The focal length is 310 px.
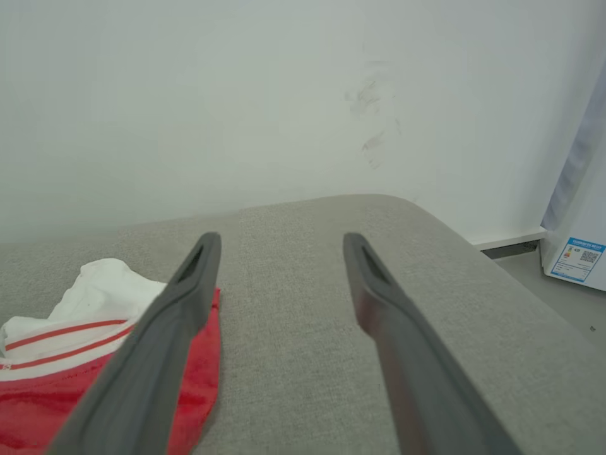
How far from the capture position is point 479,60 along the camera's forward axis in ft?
1.984

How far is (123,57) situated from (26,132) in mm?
203

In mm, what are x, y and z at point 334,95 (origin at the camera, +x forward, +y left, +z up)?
(562, -58, 241)

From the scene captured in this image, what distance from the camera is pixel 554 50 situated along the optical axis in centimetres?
63.5

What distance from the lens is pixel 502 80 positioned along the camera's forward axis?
63.8cm

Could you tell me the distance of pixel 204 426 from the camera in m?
0.184

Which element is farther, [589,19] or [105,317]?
[589,19]

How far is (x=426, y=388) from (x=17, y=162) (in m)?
0.662

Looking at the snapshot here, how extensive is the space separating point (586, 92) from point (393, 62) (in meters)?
0.492

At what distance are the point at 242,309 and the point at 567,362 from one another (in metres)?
0.252

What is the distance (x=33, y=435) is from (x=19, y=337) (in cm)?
7.1

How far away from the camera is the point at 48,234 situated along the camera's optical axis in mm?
537

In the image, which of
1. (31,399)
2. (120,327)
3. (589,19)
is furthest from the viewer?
(589,19)

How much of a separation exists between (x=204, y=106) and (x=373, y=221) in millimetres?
341

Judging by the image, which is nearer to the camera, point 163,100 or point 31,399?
point 31,399

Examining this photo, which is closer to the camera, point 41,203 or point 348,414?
point 348,414

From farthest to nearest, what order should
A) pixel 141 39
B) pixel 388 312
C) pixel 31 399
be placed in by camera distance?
pixel 141 39 → pixel 31 399 → pixel 388 312

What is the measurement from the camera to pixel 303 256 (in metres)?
0.330

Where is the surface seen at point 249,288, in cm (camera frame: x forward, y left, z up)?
(28.6, 5.0, -5.7)

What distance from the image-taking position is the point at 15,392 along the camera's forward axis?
16.4 cm

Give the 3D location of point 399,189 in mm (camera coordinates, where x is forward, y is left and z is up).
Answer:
(700, -213, 84)

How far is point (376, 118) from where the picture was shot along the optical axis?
0.605 m

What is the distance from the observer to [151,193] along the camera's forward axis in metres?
0.553
